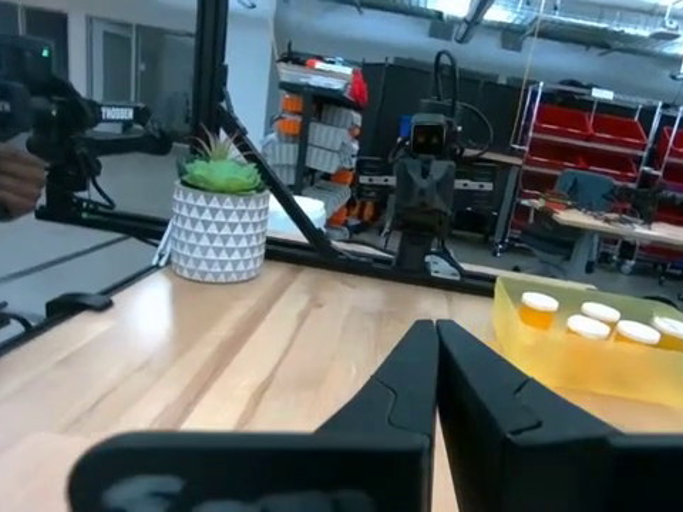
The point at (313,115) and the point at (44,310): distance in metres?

2.43

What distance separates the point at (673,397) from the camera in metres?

0.47

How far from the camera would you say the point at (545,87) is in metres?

4.12

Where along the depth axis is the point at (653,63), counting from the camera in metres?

4.27

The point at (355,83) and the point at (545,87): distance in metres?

2.32

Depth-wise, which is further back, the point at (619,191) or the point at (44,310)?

point at (619,191)

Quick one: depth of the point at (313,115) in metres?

2.78

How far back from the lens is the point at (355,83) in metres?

2.78

